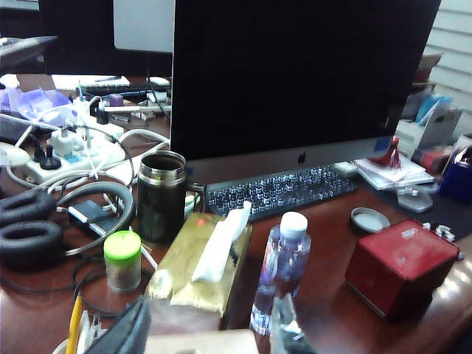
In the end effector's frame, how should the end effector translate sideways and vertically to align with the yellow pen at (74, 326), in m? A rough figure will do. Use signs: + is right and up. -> (-0.15, -0.20)
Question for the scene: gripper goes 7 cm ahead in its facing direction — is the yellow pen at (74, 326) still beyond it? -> Yes.
